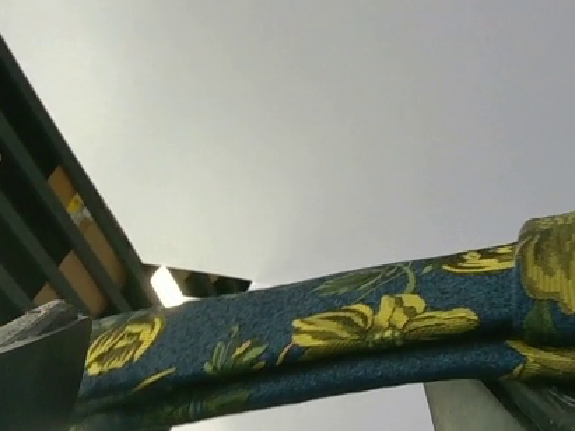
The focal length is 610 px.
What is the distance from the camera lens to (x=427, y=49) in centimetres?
65.2

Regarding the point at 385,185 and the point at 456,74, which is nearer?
the point at 456,74

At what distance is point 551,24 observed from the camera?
23.01 inches

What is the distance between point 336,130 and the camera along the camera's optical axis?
2.560 ft

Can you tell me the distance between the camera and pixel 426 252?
0.891 metres

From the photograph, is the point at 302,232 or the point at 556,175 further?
the point at 302,232

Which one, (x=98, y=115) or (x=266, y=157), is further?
(x=98, y=115)

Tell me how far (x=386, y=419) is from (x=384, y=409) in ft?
0.056

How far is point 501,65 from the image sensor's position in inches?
24.92

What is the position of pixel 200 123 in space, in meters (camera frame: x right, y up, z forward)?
(-0.123, 0.129, 0.859)

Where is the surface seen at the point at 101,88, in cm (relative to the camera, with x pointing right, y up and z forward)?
(-27.2, 18.4, 88.0)

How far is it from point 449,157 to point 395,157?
0.068 meters

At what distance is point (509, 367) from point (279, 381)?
0.128ft

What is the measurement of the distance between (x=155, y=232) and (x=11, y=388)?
1.035 m

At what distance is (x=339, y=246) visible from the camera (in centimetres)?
95.7

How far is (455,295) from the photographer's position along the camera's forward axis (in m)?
0.104

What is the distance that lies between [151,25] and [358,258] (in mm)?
460

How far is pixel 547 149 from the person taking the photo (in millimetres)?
686

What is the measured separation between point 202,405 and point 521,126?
0.642m

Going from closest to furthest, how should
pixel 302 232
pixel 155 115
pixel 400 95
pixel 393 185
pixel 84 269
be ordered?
1. pixel 400 95
2. pixel 393 185
3. pixel 155 115
4. pixel 302 232
5. pixel 84 269

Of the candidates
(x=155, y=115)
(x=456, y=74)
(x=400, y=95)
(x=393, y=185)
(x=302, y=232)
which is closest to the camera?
(x=456, y=74)

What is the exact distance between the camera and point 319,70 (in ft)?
2.366

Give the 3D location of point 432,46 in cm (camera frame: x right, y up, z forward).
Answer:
(15.2, 17.6, 64.7)
